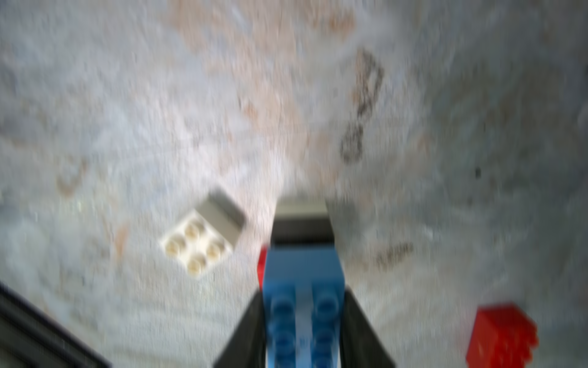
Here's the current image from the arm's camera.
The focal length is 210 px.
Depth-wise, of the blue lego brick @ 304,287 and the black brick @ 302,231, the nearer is the blue lego brick.
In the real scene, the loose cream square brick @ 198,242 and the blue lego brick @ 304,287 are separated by 0.073 m, point to point.
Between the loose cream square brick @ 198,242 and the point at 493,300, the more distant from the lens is the point at 493,300.
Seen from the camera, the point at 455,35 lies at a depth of 0.109 m.
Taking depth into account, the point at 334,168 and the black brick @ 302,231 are 0.044 m apart.
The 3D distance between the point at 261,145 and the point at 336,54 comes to 0.061 m.
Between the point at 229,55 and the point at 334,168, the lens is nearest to the point at 229,55.
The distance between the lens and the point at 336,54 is 0.109 m.
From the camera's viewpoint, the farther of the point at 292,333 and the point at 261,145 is the point at 261,145.
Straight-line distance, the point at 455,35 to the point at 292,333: 0.155 m.
